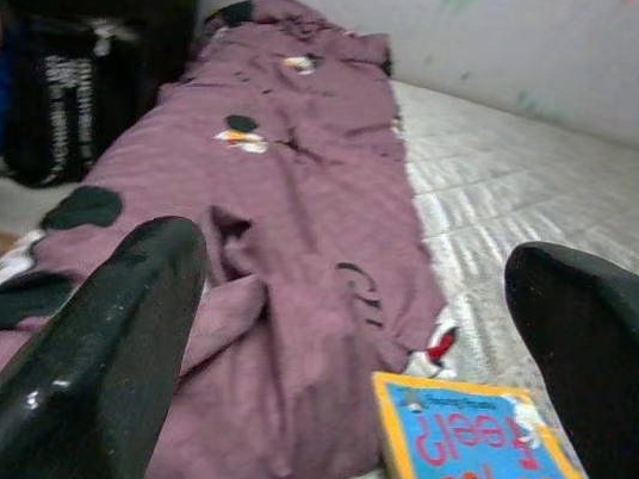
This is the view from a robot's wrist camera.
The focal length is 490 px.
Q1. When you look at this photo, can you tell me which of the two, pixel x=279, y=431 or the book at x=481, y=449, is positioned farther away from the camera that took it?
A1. The book at x=481, y=449 is the more distant one.

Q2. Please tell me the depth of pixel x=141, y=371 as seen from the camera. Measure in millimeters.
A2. It's about 70 millimeters away.

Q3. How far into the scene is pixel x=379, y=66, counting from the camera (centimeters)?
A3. 126.0 centimeters, roughly.

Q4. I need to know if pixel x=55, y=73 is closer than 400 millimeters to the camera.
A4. nope

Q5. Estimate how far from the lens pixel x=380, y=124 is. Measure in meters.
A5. Looks like 0.894 meters.

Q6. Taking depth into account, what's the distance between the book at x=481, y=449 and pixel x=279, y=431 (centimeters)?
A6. I'd say 17.6 centimeters.

